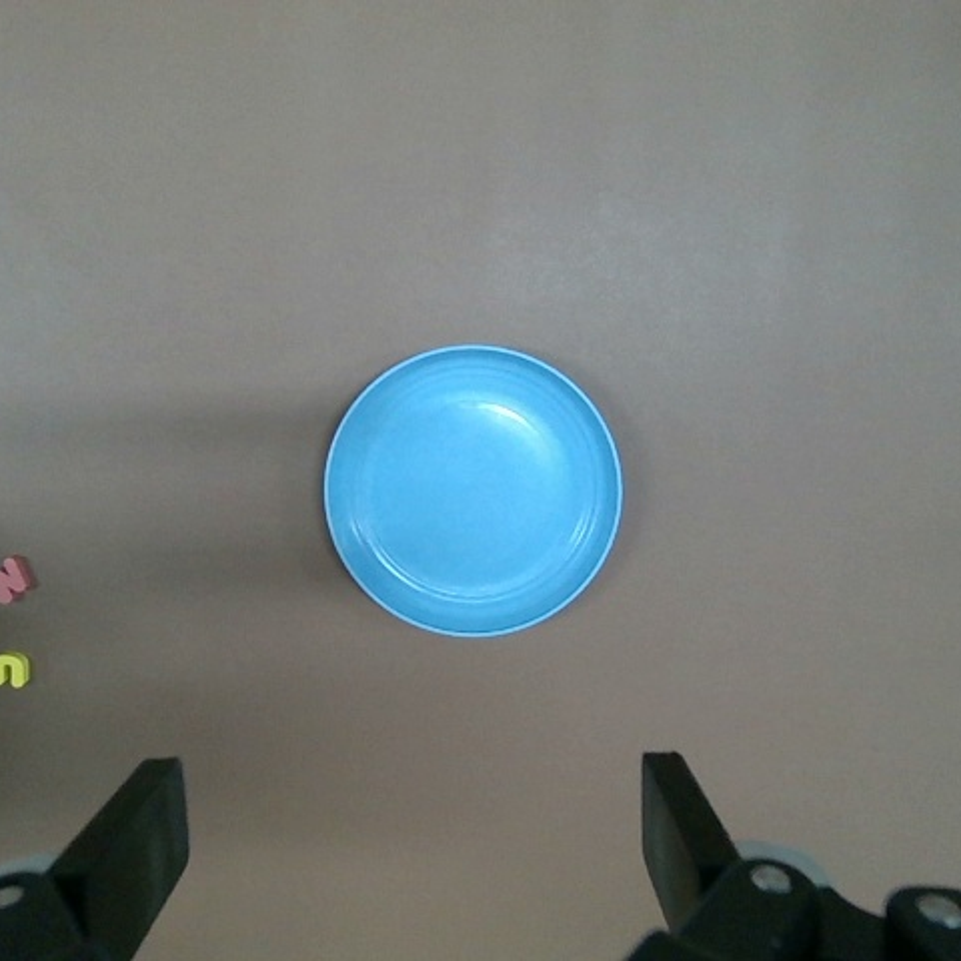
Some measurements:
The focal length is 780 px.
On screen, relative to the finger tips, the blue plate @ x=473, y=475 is higher.
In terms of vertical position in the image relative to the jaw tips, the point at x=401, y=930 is further down.
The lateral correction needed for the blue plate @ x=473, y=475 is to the right.
